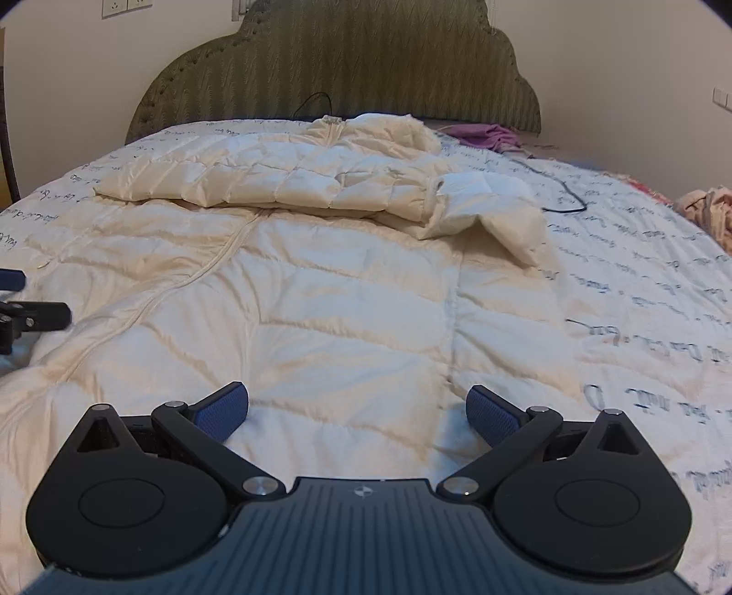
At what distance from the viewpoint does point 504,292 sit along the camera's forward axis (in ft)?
0.742

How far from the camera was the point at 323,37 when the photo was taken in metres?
0.913

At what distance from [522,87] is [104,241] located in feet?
6.782

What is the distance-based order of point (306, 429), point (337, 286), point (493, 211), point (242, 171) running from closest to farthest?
point (306, 429)
point (337, 286)
point (493, 211)
point (242, 171)

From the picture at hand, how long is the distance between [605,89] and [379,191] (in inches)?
81.62

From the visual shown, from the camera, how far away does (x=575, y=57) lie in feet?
4.386

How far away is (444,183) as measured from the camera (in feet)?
1.140

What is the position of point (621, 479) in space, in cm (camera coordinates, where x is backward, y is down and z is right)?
(-4.7, 3.5, 5.3)

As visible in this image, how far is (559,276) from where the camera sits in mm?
274

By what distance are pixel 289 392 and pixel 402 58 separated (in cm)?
142.0

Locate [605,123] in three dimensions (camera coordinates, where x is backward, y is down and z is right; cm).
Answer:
(-139.8, -106.7, 142.0)

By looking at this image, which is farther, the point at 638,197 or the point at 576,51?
the point at 576,51

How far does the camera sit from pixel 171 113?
2.715 ft

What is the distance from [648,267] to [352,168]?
392mm

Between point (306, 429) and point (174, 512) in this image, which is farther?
point (306, 429)

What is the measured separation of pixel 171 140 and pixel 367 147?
0.506 meters

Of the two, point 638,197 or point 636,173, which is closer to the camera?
point 638,197

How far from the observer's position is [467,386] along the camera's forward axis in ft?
0.520

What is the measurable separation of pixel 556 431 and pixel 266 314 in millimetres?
159

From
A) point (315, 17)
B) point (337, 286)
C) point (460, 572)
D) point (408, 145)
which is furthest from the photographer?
point (315, 17)

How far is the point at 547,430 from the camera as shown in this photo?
0.075 meters

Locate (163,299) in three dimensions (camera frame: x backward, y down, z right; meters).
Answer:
(-0.177, -0.004, -0.117)

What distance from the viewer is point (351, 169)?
1.081 ft
